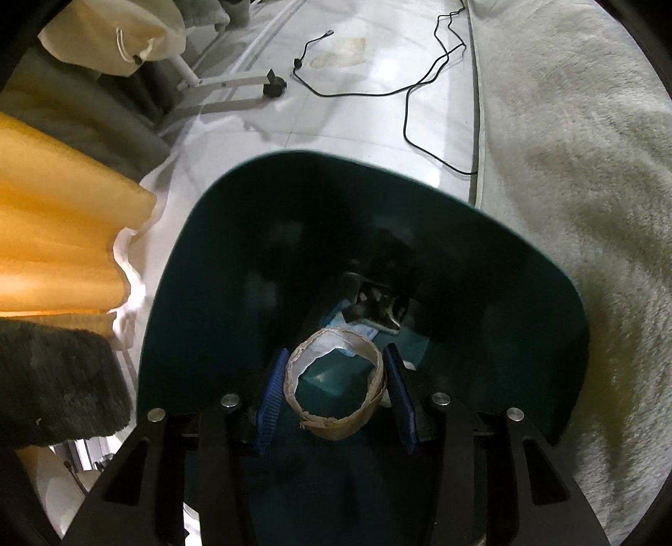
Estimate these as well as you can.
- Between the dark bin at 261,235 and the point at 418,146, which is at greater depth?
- the point at 418,146
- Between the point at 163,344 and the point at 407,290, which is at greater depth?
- the point at 407,290
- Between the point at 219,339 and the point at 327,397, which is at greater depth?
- the point at 327,397
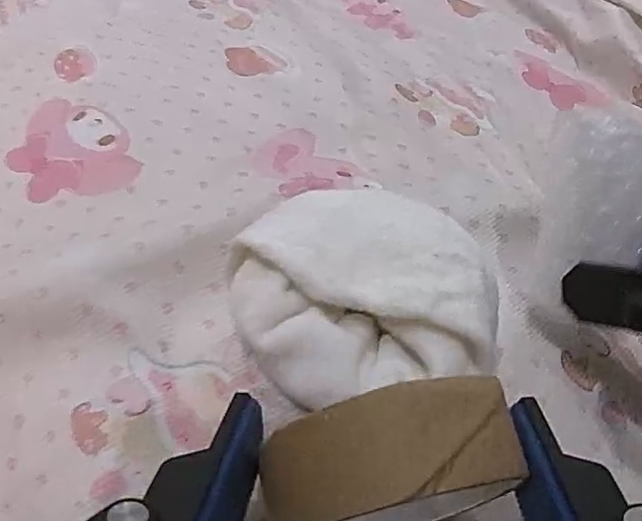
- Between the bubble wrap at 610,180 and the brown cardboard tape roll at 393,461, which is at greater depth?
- the bubble wrap
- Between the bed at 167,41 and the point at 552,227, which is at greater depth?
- the bed at 167,41
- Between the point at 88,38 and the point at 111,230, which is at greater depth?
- the point at 88,38
